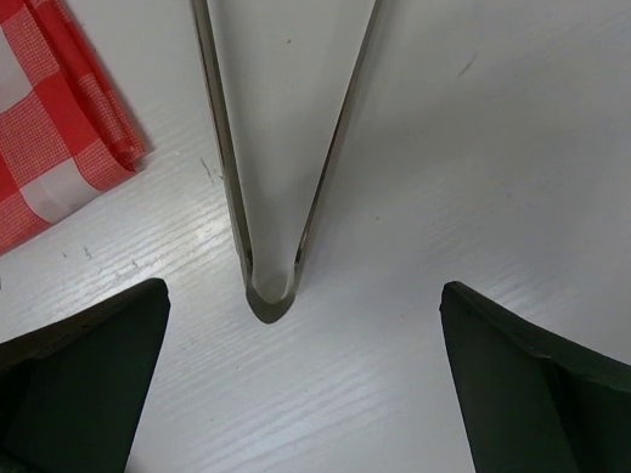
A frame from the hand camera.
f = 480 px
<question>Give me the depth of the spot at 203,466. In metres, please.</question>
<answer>That's 0.239 metres.</answer>
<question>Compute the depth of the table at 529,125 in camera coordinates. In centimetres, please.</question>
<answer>The table at 529,125 sits about 20.6 centimetres away.</answer>
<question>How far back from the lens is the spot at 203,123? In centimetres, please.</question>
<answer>Looks like 21.0 centimetres.</answer>
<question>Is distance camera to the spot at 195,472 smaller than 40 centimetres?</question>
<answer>Yes</answer>
